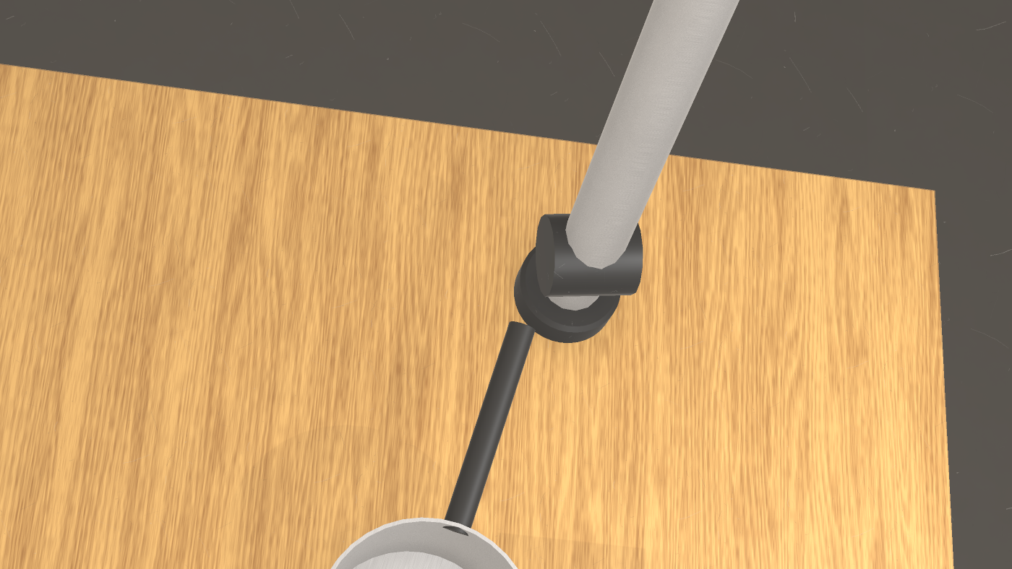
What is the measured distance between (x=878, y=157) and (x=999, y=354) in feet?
1.08

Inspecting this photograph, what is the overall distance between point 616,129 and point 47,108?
536 millimetres

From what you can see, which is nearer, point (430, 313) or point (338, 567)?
point (338, 567)

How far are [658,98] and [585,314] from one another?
1.053 feet

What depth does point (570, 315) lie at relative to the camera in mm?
1470

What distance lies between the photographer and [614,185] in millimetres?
1294

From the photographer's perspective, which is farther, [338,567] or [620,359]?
[620,359]

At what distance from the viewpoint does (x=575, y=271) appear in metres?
1.39

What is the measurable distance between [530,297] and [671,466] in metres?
0.19

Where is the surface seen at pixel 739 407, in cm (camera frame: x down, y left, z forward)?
(10.8, -20.5, 150.7)

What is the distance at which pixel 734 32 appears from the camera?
2.50 meters

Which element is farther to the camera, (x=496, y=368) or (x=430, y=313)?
(x=430, y=313)

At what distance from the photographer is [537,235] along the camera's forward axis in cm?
144.3

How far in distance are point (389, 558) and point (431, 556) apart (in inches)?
1.38

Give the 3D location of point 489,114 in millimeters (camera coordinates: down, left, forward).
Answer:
(-236, 23, 2372)

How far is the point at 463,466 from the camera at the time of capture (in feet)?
4.39

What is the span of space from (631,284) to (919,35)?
1314 mm

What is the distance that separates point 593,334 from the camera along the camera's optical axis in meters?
1.50

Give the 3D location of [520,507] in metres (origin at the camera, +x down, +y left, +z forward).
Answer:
(0.187, -0.012, 1.435)

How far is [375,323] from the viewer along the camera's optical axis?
147.1cm

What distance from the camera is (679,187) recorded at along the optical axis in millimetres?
1577
